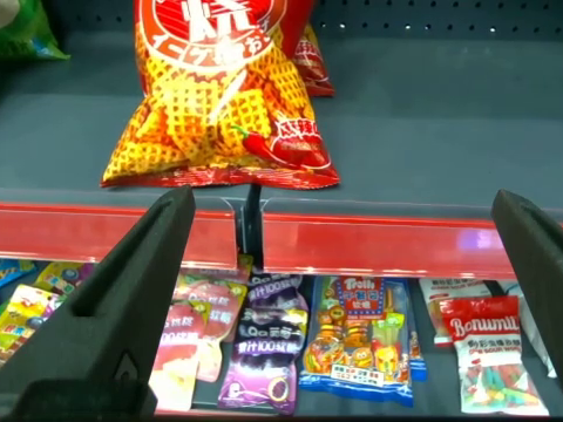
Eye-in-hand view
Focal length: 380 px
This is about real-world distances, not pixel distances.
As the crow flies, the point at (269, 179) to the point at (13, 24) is 34.6 cm.
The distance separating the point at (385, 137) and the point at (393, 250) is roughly 10.9 cm.
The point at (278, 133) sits 23.5 cm from the camera.
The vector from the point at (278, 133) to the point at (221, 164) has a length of 4.3 cm.
